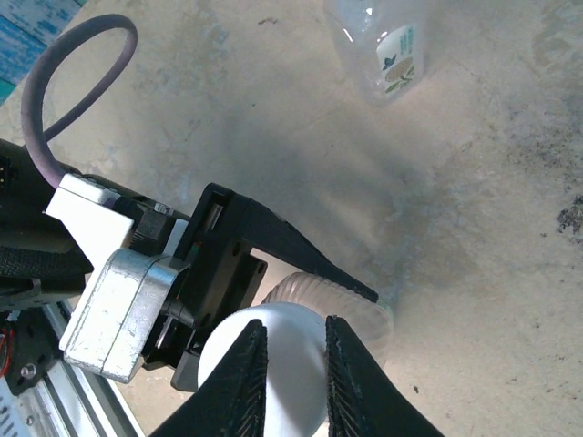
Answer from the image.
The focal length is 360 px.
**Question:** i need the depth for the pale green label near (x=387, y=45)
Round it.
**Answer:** Around 24 cm

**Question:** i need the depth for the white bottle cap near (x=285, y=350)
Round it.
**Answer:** Around 10 cm

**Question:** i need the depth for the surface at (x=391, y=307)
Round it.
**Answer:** Around 28 cm

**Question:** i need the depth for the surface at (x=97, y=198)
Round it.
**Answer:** Around 13 cm

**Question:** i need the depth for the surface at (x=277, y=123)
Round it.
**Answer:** Around 35 cm

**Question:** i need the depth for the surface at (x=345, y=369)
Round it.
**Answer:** Around 7 cm

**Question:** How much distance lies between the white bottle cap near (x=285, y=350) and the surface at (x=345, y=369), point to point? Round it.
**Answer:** Around 3 cm

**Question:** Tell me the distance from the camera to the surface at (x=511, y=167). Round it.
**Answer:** Around 27 cm

